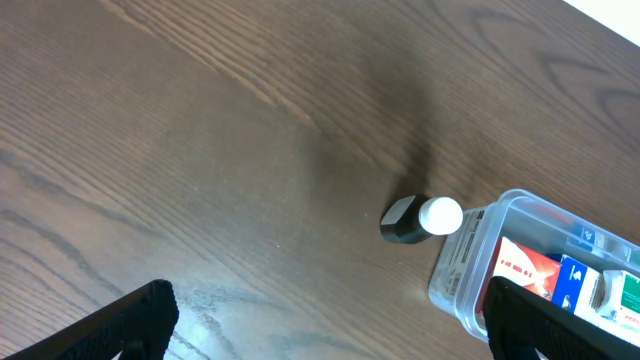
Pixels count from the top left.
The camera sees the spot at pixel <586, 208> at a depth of 401 millimetres.
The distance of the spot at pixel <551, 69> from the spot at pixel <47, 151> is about 610 millimetres.
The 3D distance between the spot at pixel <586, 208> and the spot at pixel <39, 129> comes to 635 millimetres.
